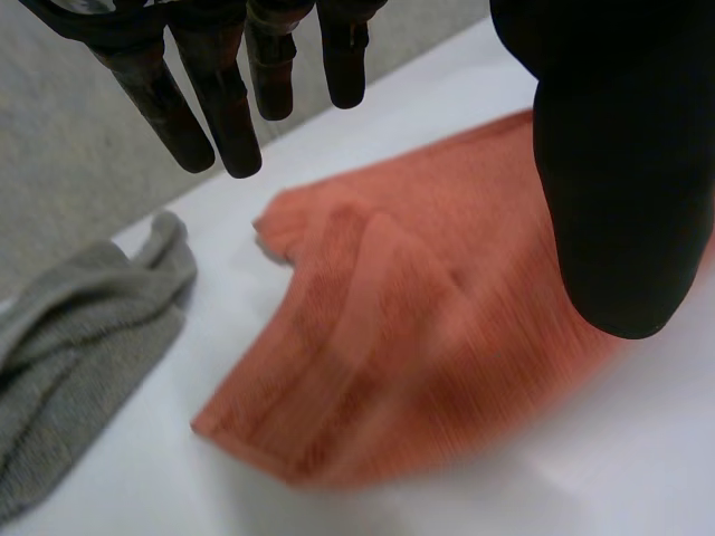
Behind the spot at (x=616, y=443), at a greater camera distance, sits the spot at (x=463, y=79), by 399 mm.
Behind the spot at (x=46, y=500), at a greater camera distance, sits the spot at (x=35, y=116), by 262 mm.
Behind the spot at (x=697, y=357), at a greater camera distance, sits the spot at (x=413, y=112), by 356 mm.
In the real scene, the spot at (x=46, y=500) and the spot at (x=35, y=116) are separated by 444 mm, point to point.
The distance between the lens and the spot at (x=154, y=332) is 294 mm.
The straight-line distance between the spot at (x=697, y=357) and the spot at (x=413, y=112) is 426 mm.
